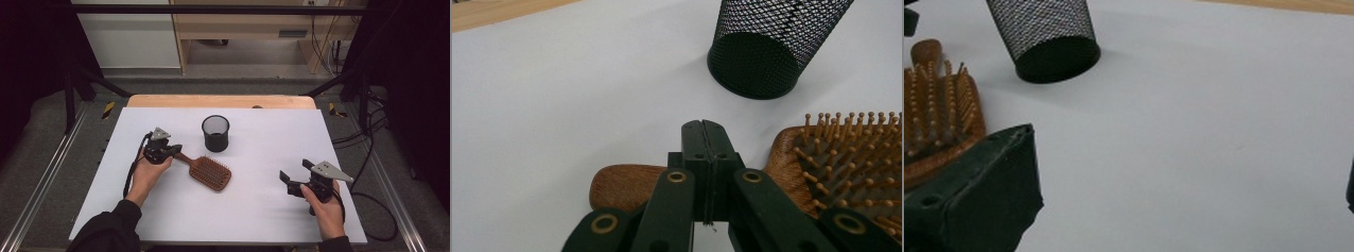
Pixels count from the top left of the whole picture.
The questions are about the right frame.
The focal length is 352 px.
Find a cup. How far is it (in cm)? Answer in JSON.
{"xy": [1038, 12], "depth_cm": 28.1}
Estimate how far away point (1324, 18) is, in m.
0.351
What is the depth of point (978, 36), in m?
0.423
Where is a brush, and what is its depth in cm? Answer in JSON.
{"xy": [914, 123], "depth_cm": 23.5}
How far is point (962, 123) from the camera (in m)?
0.242
